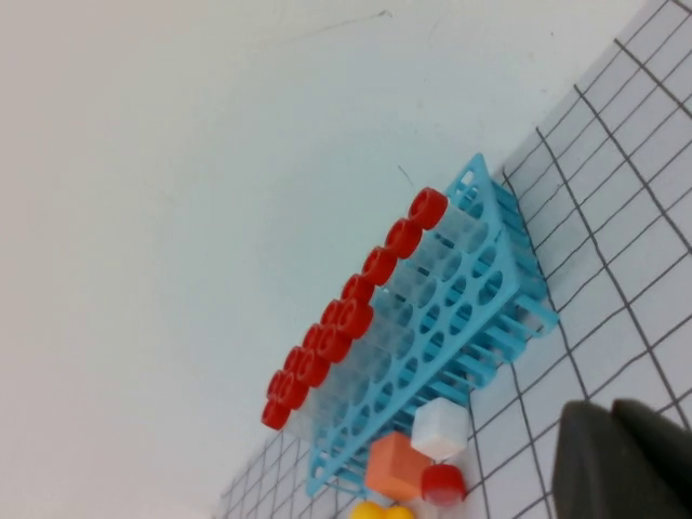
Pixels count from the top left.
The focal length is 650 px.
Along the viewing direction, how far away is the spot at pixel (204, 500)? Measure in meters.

Roughly 0.895 m.

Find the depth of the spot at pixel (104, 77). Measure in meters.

Roughly 0.569 m.

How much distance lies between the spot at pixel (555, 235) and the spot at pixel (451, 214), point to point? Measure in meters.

Roughly 0.079 m.

